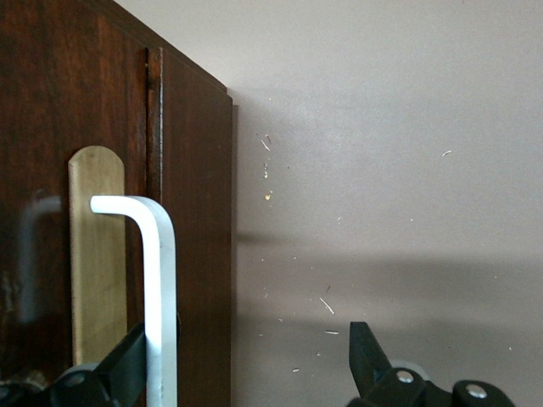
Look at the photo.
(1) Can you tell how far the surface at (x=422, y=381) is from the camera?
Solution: 10.2 cm
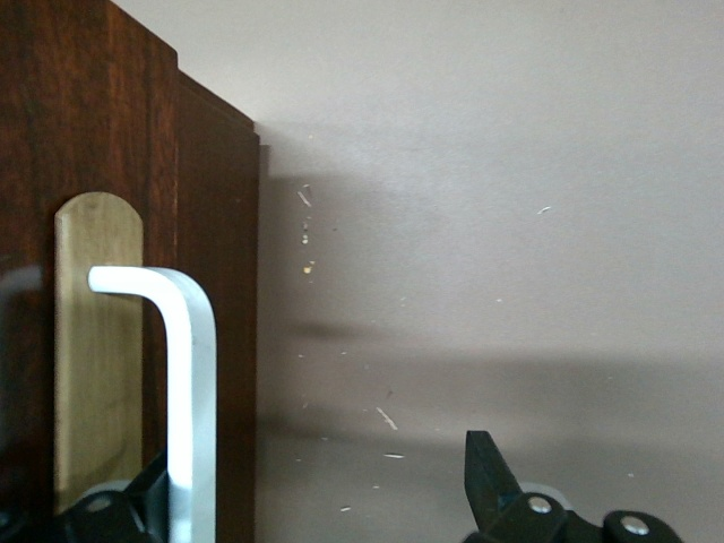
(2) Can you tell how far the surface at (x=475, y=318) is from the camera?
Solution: 25.1 cm
